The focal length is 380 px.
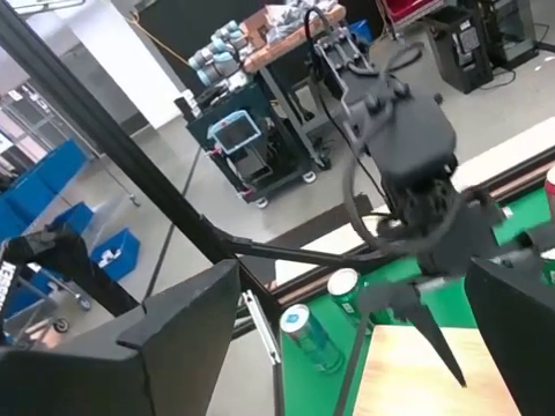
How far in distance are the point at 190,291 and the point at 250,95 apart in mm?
2697

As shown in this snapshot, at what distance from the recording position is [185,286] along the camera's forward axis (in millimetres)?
87

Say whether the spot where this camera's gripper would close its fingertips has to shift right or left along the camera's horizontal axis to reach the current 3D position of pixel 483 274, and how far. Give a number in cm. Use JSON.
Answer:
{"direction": "right", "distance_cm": 3.2}

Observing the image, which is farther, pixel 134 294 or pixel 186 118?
pixel 134 294

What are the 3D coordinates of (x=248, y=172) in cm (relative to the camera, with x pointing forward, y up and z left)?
(303.3, 28.2, 22.7)

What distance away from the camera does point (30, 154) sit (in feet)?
12.834

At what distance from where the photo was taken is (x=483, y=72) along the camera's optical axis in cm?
258.3

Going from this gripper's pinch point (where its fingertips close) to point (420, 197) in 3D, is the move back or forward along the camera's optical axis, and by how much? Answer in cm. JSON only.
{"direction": "forward", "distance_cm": 18.8}

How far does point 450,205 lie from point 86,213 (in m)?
4.461

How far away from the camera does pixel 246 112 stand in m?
2.630

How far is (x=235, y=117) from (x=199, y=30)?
5.601 ft

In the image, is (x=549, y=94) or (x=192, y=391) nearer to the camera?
(x=192, y=391)

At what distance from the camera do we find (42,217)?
12.768ft

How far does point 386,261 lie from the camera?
0.741m

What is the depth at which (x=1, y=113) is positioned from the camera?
3.671 metres

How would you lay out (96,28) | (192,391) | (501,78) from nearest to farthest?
(192,391)
(501,78)
(96,28)

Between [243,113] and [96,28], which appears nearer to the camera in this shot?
[243,113]

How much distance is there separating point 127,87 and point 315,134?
3.315 metres

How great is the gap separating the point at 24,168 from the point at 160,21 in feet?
6.405

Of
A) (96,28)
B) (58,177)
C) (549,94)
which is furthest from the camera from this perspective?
(96,28)

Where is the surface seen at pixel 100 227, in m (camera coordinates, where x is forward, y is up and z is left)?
(4.154, -0.203, 1.870)

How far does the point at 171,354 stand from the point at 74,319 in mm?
3889

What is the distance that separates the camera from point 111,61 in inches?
201.48

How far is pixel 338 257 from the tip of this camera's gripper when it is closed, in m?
0.654

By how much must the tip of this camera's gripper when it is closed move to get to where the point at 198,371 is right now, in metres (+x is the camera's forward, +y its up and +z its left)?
(-0.028, -0.015, 0.038)

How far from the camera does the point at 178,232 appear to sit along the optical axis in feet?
11.790

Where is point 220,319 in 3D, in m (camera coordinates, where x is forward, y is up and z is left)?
(0.091, -0.027, 0.013)
